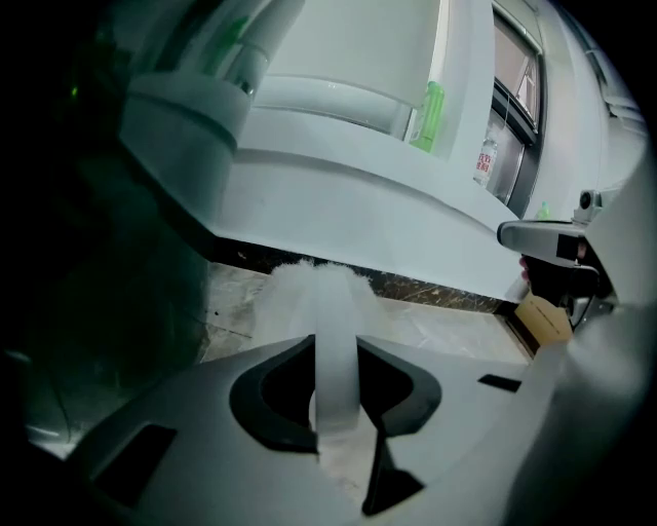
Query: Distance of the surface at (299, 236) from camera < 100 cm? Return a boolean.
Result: true
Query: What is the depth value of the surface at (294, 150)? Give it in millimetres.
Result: 286 mm
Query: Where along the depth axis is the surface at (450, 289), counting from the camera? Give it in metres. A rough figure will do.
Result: 0.46 m
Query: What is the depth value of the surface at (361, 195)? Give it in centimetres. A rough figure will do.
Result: 35 cm
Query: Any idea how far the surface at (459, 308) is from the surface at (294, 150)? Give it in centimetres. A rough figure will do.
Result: 78 cm
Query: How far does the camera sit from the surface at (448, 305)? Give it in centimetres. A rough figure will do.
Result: 50 cm
